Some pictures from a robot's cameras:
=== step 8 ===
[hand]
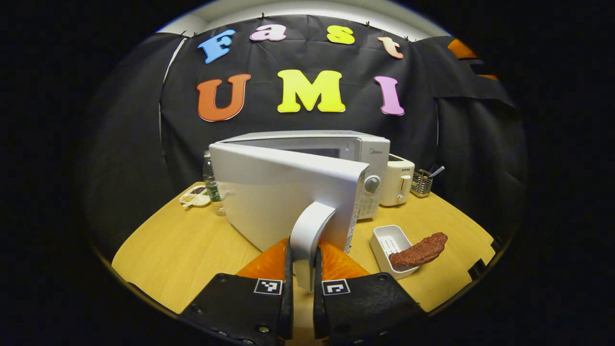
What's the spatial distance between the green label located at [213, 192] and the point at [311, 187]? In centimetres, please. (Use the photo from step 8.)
36.2 centimetres.
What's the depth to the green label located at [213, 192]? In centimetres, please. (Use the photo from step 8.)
36.9 centimetres.
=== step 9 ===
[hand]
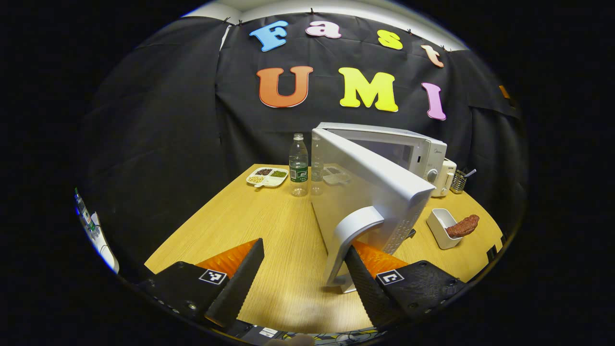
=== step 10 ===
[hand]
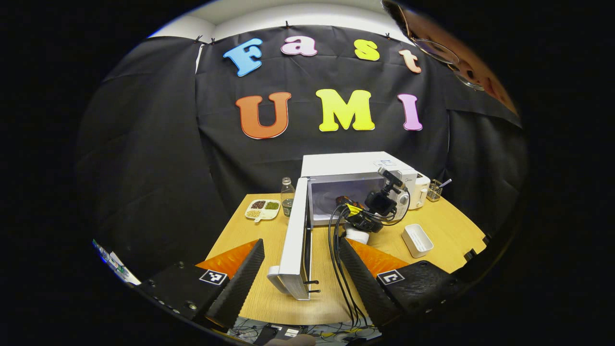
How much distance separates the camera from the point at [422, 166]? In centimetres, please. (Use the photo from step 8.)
79.1 centimetres.
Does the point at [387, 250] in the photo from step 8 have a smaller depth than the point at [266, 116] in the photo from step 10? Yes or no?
Yes.
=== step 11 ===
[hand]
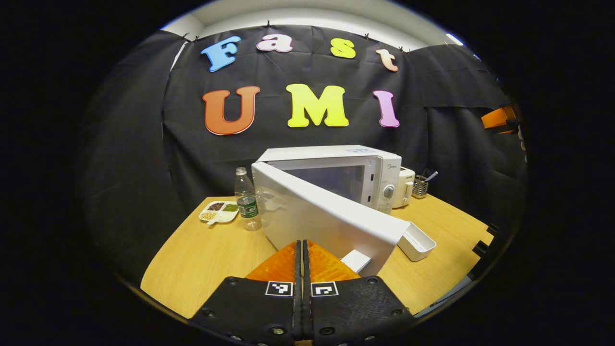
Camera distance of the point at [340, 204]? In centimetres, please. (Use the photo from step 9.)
20.0 centimetres.
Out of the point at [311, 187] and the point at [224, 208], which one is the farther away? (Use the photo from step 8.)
The point at [224, 208].
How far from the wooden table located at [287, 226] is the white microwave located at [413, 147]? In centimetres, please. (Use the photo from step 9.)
41.4 centimetres.
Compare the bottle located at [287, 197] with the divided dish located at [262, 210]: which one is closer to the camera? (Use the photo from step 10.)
The bottle.
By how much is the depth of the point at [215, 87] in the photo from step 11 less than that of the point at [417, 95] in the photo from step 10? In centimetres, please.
13.3 centimetres.
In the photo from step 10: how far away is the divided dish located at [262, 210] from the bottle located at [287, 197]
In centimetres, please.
19.0 centimetres.
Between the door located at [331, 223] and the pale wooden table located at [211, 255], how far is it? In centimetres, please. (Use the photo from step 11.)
35.8 centimetres.
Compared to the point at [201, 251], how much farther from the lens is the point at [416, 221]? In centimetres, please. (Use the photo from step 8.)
10.6 centimetres.
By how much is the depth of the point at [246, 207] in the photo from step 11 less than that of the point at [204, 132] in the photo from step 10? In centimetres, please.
28.3 centimetres.
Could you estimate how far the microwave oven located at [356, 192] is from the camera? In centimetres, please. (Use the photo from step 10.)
65.2 centimetres.
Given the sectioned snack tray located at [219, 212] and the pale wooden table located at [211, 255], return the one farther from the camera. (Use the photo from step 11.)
The sectioned snack tray.
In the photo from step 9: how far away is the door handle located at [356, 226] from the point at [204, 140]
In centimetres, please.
80.3 centimetres.
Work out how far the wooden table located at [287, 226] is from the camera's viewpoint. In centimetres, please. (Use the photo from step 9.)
35.0 centimetres.
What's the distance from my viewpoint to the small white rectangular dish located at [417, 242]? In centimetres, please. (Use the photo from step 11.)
30.9 centimetres.
